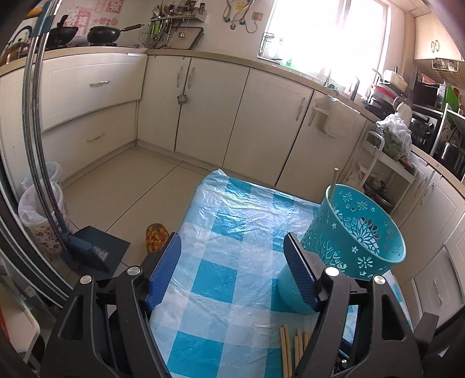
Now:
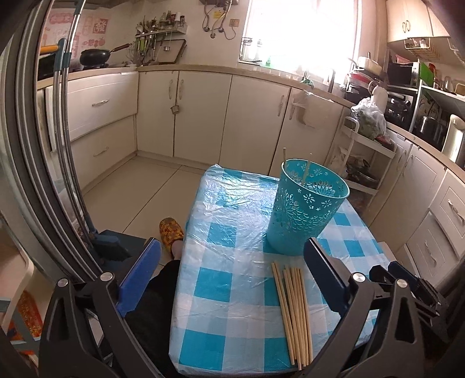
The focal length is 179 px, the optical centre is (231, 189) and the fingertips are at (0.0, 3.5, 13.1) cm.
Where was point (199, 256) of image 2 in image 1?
[178, 314]
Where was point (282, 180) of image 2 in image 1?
[327, 223]
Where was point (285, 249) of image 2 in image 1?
[301, 308]
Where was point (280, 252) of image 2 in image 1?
[294, 310]
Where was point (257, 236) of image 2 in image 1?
[265, 285]
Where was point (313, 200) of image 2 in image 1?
[369, 266]
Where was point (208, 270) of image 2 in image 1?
[188, 337]
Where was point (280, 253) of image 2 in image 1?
[293, 312]
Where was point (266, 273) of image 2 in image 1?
[271, 342]
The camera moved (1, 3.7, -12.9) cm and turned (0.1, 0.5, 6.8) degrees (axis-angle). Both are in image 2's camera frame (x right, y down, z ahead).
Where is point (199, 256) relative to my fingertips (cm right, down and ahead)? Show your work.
Match in image 1: (178, 314)
Lens distortion: too large to triangulate
Depth: about 29.6 cm
Right of the camera: about -5.5 cm
Down from the camera: about 11.9 cm
Offset = (right, down, depth) - fingertips = (-5.5, 11.9, 29.6) - (0.0, 3.5, 13.1) = (-5.5, 8.4, 16.5) cm
Between the fingers? no
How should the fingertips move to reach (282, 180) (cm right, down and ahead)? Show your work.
Match in image 1: (327, 223)
Lens distortion: too large to triangulate
Depth: about 28.0 cm
Right of the camera: about 8.4 cm
Down from the camera: about -1.4 cm
Offset = (right, down, depth) - fingertips = (8.4, -1.4, 28.0) - (0.0, 3.5, 13.1) = (8.4, -4.9, 14.9) cm
Between the fingers? no
